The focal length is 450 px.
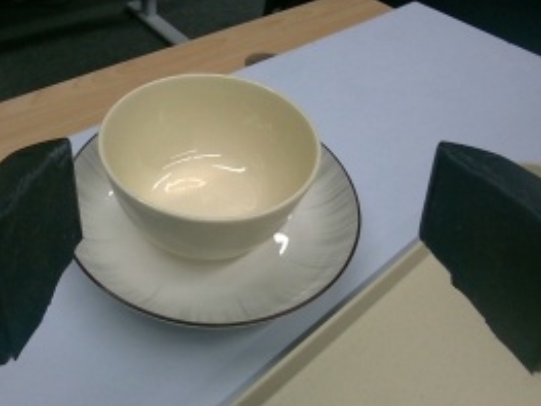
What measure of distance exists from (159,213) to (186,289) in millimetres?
64

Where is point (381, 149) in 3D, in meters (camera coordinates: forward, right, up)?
(0.373, 0.089, 0.044)

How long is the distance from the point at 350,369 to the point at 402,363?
0.029 meters

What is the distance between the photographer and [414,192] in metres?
0.343

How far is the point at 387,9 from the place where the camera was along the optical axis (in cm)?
60.5

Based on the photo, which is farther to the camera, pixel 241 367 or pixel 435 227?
pixel 241 367

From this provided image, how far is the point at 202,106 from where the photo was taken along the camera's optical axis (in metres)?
0.286

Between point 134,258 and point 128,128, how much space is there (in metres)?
0.077

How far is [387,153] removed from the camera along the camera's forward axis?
37.0cm

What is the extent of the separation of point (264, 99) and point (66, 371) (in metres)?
0.189

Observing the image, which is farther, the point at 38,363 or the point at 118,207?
the point at 118,207

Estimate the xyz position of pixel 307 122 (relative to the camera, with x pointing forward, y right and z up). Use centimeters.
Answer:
(26.1, 2.1, 4.6)

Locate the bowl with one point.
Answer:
(210, 161)

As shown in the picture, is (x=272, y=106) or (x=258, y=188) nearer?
(x=272, y=106)

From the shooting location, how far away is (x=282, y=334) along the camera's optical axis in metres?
0.251

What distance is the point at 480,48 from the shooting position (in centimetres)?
51.3

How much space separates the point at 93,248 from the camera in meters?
0.246

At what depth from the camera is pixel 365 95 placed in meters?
0.422
